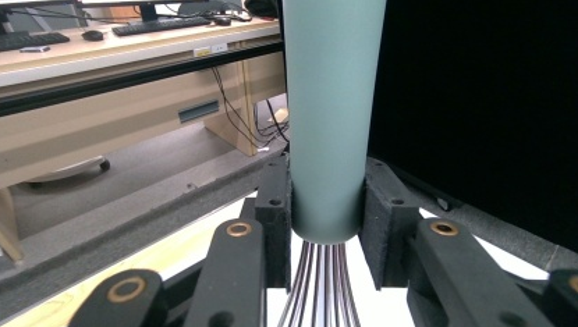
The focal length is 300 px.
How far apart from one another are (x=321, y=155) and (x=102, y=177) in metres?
1.960

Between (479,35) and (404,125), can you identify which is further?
(404,125)

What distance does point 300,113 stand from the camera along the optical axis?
0.264ft

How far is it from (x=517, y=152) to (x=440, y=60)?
329 millimetres

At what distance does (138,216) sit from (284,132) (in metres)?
0.988

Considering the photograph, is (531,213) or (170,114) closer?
(531,213)

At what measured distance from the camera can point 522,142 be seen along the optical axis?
2.600 feet

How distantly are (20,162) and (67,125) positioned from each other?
20.8 cm

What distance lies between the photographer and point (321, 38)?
7.1cm

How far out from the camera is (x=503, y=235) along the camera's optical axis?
1286 millimetres

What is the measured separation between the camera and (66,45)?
1177 millimetres

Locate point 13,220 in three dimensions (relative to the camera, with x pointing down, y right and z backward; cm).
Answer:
(26.4, -127.6, -139.7)

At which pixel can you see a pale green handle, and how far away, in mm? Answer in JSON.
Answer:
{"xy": [330, 116], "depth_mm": 78}

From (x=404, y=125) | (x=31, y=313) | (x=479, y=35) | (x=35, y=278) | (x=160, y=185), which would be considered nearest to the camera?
(x=31, y=313)

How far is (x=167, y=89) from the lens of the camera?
4.505 ft

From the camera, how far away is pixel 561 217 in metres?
0.799

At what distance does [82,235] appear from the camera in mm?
1354

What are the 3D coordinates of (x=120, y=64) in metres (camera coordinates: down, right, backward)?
(-0.380, -0.647, -1.159)
